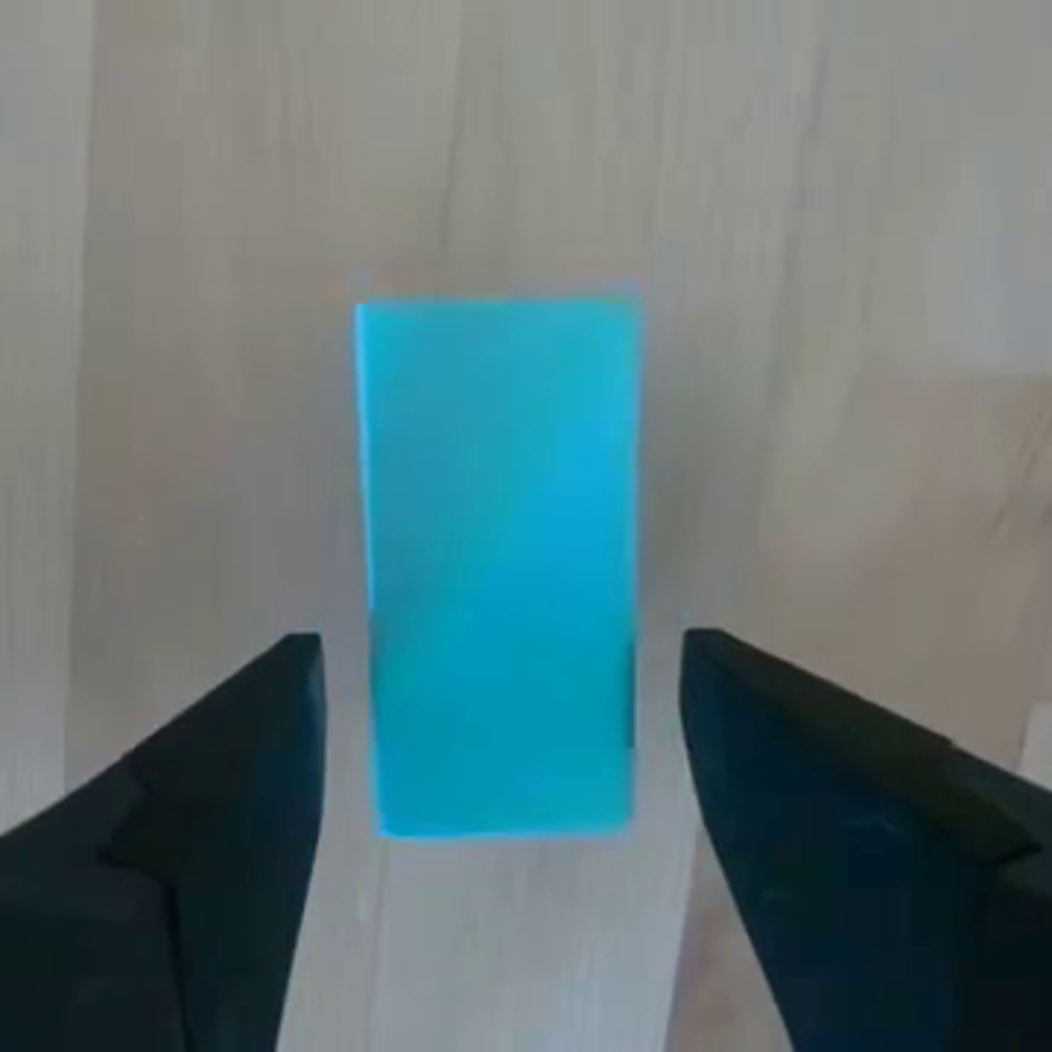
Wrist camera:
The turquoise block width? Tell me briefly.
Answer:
Somewhere near 1.1 inches.
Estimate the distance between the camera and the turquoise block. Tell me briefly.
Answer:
Approximately 3.7 inches.
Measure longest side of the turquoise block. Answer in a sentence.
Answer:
It comes to about 2.2 inches.
